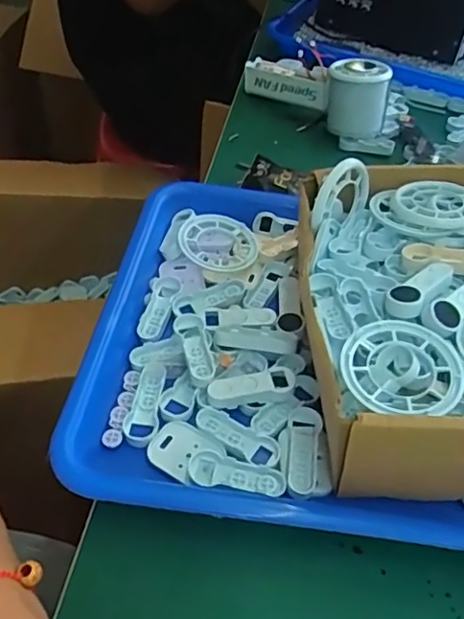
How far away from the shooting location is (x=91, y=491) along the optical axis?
11.11 inches

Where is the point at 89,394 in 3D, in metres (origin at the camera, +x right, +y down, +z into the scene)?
(-0.078, 0.047, 0.330)

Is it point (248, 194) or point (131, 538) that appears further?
point (248, 194)

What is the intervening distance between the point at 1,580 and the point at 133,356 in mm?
145

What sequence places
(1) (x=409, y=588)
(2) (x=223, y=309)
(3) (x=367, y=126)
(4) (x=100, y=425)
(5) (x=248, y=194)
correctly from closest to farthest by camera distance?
(1) (x=409, y=588) < (4) (x=100, y=425) < (2) (x=223, y=309) < (5) (x=248, y=194) < (3) (x=367, y=126)

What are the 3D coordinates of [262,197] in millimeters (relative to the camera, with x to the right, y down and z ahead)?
(23, -85, 443)

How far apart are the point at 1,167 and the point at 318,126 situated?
1.667ft

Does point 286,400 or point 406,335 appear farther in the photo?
point 286,400

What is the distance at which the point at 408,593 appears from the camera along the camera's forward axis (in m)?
0.29

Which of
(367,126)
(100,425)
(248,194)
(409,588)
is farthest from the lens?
(367,126)

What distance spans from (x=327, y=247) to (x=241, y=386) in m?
0.10

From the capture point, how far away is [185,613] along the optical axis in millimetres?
297

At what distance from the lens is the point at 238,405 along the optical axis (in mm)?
335

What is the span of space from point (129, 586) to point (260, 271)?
0.21 m

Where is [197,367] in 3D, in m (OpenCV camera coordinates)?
(-0.020, 0.033, 0.344)

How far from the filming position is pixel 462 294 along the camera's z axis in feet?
1.00

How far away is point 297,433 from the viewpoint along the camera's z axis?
33.0 cm

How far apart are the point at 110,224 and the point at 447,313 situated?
656mm

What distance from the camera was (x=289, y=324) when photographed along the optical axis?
377mm

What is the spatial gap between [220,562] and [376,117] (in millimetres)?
417

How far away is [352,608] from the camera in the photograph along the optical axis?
291 mm

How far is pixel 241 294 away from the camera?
0.39 meters

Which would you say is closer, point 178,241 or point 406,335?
point 406,335
